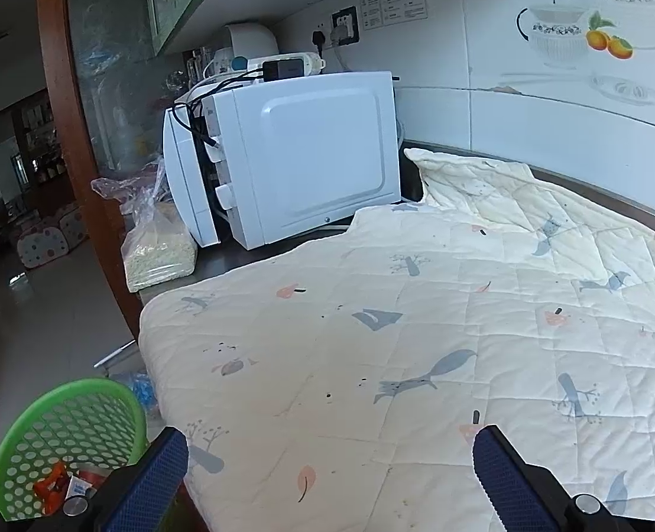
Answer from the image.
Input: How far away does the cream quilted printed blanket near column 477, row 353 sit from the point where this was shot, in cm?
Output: 30.4
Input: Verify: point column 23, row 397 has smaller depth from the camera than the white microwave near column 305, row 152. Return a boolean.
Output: False
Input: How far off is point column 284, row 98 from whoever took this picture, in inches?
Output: 18.7
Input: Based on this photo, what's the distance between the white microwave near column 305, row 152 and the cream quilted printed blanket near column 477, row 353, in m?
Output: 0.369
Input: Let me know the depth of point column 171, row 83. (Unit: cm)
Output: 112.4
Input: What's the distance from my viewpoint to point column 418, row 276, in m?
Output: 0.433
